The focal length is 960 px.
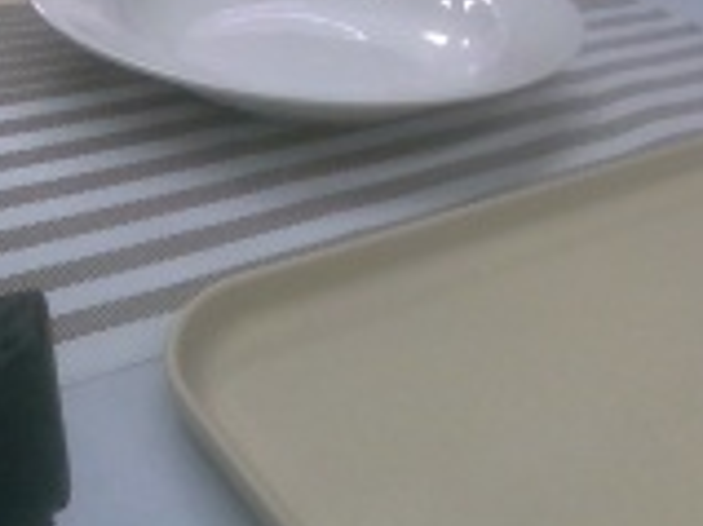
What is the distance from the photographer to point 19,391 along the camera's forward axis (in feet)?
0.274

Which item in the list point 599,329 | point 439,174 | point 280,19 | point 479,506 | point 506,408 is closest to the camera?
point 479,506

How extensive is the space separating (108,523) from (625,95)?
0.296 m

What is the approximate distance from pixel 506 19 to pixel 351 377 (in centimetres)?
21.9

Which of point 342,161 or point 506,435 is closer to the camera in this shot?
point 506,435

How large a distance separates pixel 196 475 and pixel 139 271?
78mm

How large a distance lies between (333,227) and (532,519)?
12.3cm

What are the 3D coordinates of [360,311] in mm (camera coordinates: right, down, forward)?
(3, 13, 257)

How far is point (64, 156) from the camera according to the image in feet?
1.039

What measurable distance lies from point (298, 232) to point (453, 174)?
68 millimetres

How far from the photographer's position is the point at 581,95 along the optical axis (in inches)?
15.83

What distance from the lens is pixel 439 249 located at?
28.0 cm

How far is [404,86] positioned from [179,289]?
0.507 feet

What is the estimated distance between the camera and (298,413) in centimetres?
22.4

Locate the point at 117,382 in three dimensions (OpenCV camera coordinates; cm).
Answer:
(-5.5, 2.8, 23.2)

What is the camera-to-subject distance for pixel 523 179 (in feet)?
1.098

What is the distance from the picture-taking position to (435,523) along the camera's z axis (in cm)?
19.9

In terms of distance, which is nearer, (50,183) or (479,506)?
(479,506)

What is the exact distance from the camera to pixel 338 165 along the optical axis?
32.9 centimetres

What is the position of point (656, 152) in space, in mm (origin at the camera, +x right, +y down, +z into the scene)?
(108, -39, 332)

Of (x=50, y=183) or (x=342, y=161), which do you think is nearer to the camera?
(x=50, y=183)

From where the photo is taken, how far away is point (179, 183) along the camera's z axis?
0.309 metres

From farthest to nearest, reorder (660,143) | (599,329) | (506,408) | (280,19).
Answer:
1. (280,19)
2. (660,143)
3. (599,329)
4. (506,408)
